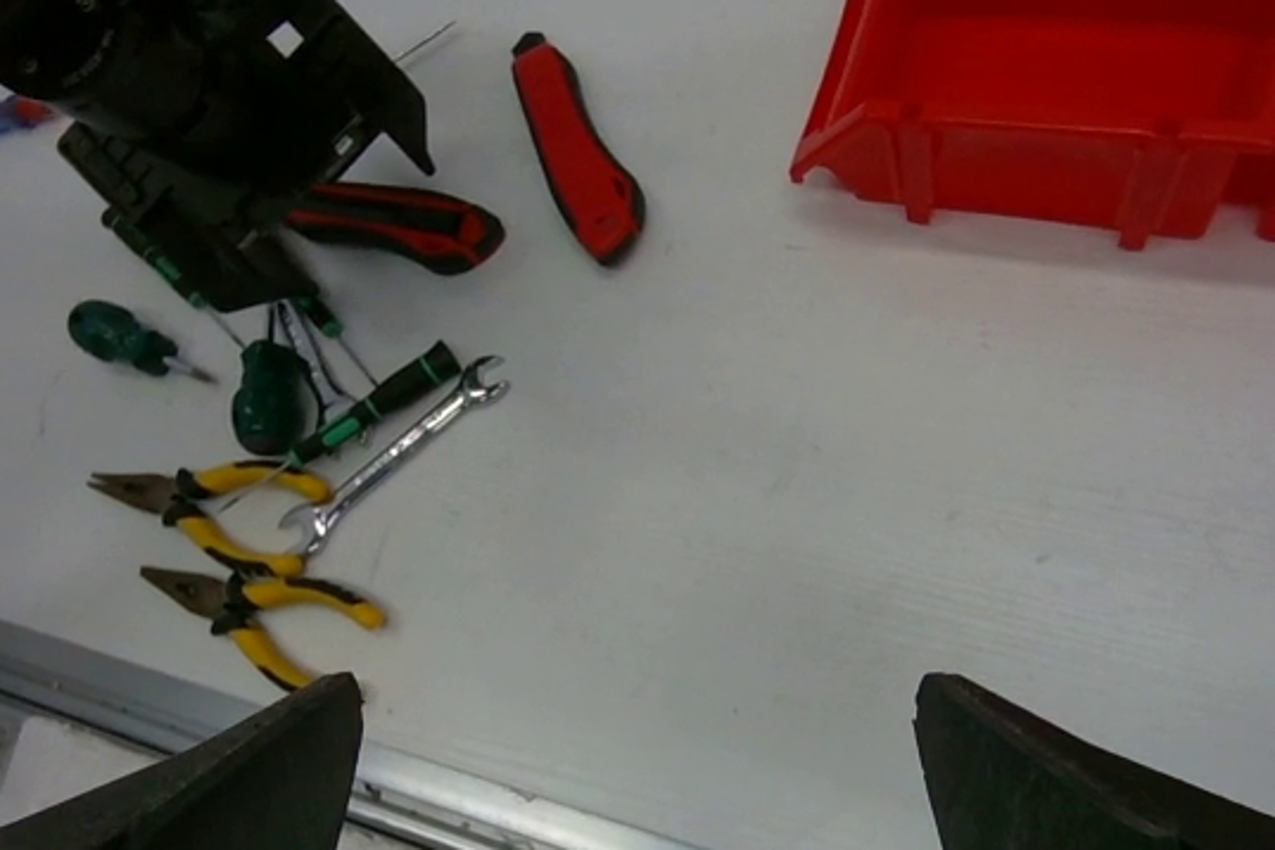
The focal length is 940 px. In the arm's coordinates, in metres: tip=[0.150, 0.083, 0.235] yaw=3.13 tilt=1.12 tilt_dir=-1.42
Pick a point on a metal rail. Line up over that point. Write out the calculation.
Metal rail: pixel (590, 820)
Spot straight below the gripper: (836, 756)
Offset right in the image ≈ -0.107 m
Offset up in the image ≈ -0.025 m
Image right, in the arm's axes = (cos(yaw), sin(yaw)) = (cos(3.13), sin(3.13)) = (-1.000, 0.012)
Image up, in the arm's axes = (-sin(yaw), cos(yaw)) = (-0.012, -1.000)
Move = offset right × image right + offset up × image up = -0.107 × (-1.000, 0.012) + (-0.025) × (-0.012, -1.000) = (0.107, 0.024) m
Goal = tip + move = (0.150, 0.083) + (0.107, 0.024) = (0.257, 0.107) m
Length of the move = √(0.107² + 0.024²) = 0.110 m
Lined up before the move (within 0.02 m)? 0.110 ≥ 0.02, so no
